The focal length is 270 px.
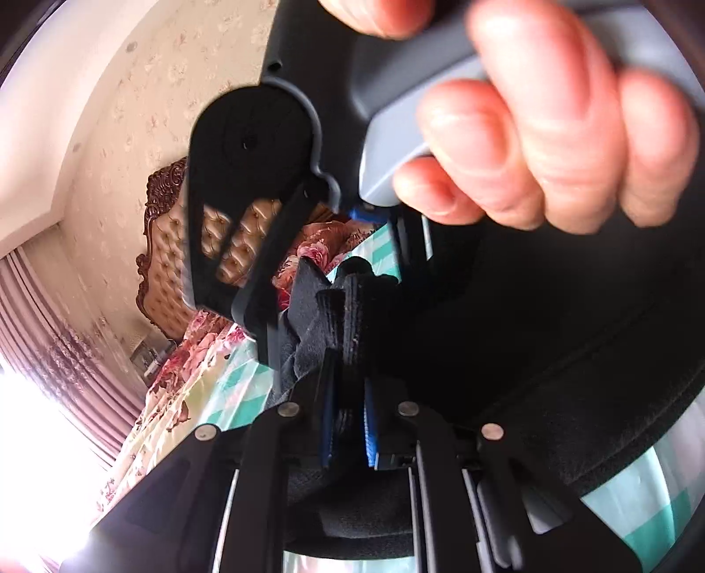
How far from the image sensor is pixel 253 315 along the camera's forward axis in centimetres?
11.5

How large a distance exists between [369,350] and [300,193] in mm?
65

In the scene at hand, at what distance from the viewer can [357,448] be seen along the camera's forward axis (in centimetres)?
10.3

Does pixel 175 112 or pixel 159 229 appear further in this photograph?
pixel 159 229

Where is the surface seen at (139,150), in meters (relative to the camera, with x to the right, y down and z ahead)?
(-1.486, -0.986, 1.279)

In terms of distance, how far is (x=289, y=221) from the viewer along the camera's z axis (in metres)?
0.10

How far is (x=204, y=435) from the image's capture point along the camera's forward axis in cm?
6.4

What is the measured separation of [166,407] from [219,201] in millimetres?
1129

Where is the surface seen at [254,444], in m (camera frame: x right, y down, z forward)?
(-0.027, 0.042, 0.063)

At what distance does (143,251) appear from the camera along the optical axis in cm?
163.4

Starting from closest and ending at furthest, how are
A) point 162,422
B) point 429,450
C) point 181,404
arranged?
1. point 429,450
2. point 181,404
3. point 162,422

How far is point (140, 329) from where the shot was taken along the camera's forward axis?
6.549ft

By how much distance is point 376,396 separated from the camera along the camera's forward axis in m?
0.09

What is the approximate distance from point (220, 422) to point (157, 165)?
1828 mm

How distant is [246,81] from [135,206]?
1.20 metres

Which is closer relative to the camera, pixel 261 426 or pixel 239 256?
pixel 261 426

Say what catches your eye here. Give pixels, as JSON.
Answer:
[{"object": "pants", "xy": [335, 309]}]

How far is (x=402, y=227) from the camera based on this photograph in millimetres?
111
